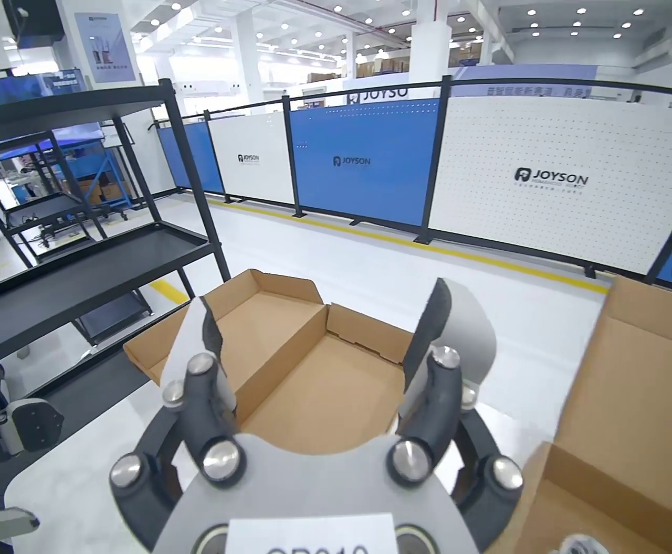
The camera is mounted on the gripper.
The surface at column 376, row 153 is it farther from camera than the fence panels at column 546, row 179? Yes.
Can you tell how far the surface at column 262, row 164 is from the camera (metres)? 2.526 m.
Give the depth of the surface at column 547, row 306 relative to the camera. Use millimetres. 1231 mm.
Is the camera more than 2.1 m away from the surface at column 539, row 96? No.
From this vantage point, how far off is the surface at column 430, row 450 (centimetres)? 6.3 cm.
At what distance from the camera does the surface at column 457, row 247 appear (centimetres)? 181.6 cm.
